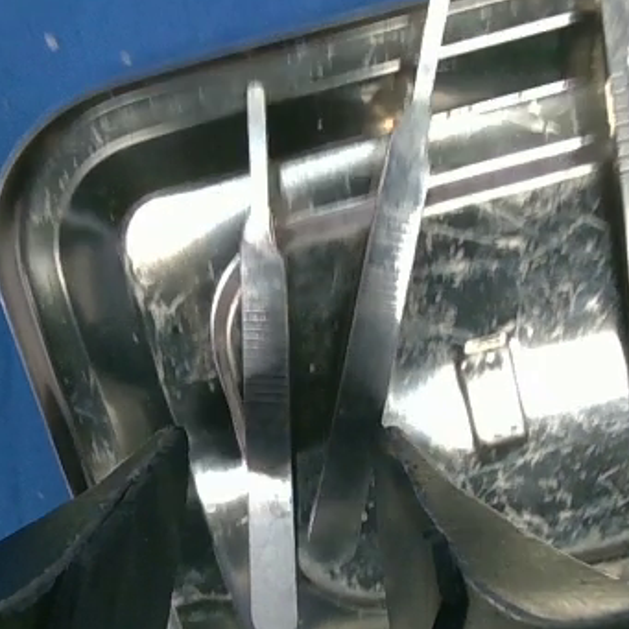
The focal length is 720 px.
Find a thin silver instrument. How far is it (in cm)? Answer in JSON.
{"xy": [340, 504], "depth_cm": 16.3}
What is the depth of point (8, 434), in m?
0.159
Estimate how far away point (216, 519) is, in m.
0.164
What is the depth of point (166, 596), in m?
0.119
